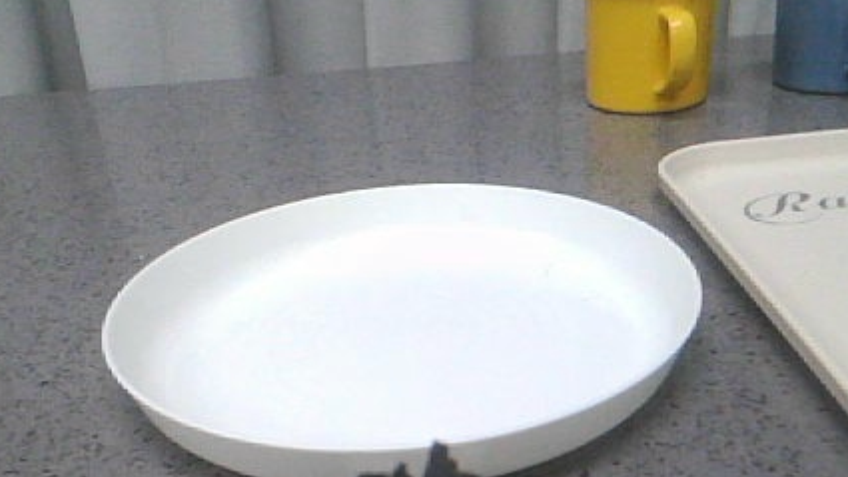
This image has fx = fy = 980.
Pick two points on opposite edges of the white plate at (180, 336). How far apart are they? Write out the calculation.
Real size ≈ 17.1 cm
Edge pixels: (107, 361), (701, 307)
Size in the image = sqrt((701 - 107)^2 + (361 - 307)^2) = 596 px
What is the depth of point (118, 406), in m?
0.302
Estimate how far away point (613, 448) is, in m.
0.260
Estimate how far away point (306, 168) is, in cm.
51.0
